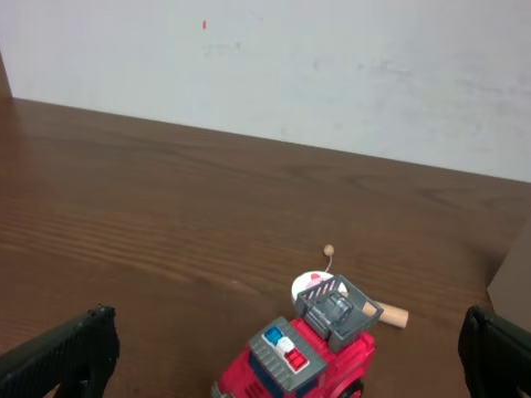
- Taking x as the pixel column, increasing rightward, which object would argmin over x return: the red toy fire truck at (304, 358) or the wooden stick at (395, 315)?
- The red toy fire truck.
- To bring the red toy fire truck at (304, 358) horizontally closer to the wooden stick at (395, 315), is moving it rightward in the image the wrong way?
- No.
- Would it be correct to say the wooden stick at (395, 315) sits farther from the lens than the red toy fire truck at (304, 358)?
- Yes.
